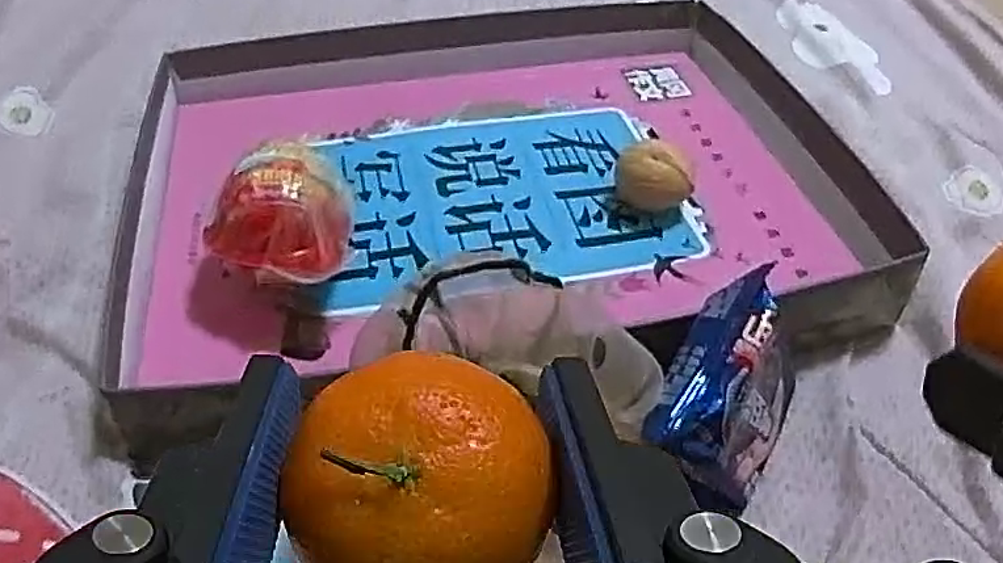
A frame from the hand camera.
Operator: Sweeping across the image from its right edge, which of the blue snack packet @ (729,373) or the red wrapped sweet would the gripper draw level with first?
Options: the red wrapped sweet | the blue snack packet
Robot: the blue snack packet
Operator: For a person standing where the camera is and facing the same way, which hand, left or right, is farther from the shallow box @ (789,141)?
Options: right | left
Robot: left
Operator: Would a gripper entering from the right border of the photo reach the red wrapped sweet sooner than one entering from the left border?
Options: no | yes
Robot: no
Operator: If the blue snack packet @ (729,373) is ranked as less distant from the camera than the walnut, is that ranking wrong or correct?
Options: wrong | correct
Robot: correct
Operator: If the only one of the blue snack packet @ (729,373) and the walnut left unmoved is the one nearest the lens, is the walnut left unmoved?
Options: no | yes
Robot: no
